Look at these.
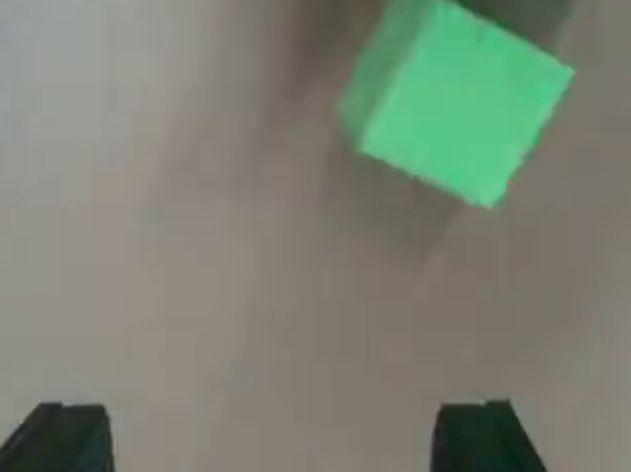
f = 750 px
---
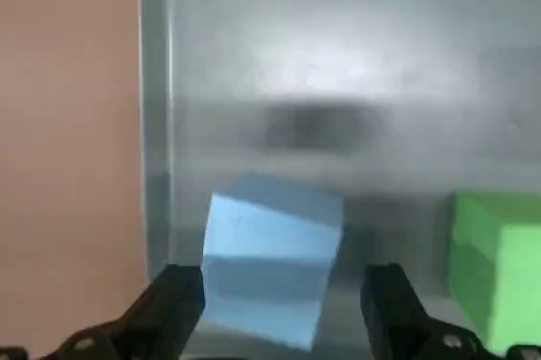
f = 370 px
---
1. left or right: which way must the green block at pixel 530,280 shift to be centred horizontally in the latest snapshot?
left
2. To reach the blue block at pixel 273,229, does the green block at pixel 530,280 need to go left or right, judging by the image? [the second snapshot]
left
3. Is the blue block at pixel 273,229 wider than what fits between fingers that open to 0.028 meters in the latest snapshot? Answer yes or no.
yes
